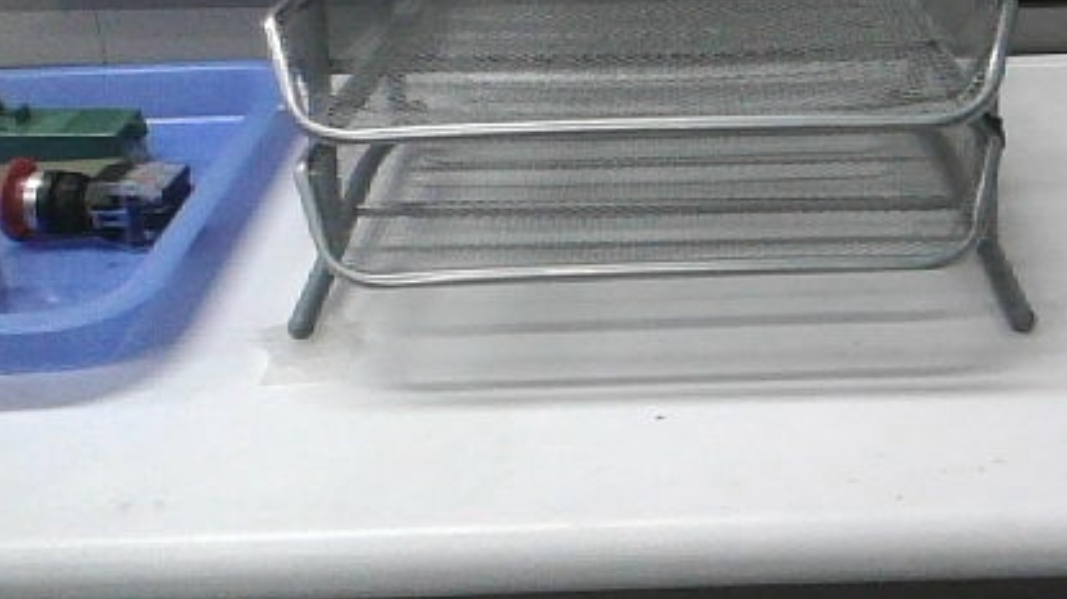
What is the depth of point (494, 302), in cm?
53.1
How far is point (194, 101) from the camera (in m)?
0.739
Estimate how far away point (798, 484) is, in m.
0.410
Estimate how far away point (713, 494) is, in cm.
40.6
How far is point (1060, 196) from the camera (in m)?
0.621
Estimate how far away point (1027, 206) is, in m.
0.609
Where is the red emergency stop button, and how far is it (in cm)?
(119, 201), 57.0 cm
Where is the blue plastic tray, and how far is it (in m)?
(73, 307), 0.536 m
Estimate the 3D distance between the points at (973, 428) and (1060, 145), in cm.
29.3
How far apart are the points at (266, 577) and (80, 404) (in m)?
0.129
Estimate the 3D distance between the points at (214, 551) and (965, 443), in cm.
24.4
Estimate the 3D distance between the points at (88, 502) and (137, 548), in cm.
3.3
